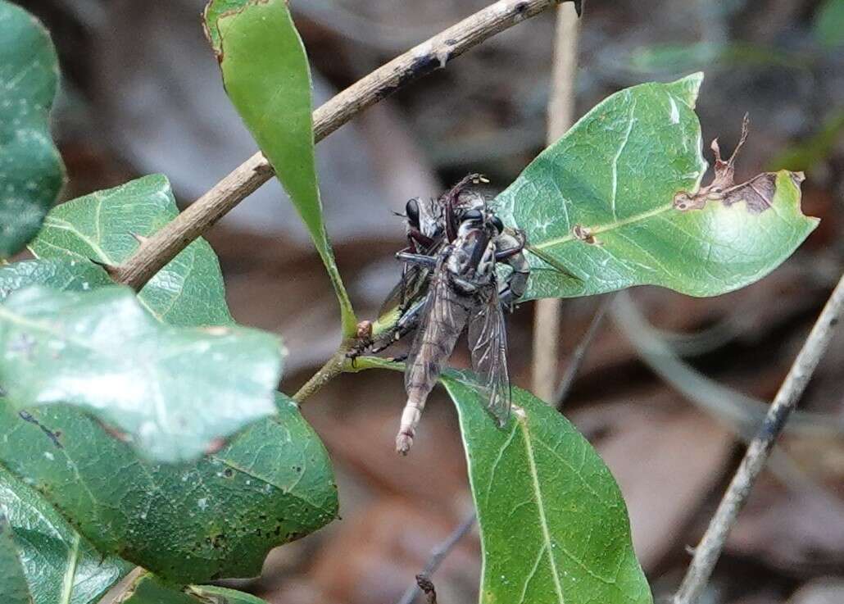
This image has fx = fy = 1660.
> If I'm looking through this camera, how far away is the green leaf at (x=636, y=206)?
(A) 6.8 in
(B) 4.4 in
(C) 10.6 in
A
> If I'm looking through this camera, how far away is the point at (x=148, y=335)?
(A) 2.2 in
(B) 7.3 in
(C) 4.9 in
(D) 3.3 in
C
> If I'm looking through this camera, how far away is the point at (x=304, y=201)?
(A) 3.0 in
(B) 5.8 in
B
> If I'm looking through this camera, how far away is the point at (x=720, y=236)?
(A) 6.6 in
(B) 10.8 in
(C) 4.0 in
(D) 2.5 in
A
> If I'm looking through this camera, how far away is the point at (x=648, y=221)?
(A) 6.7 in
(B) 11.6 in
A
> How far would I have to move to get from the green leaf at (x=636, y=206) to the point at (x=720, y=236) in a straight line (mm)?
9 mm
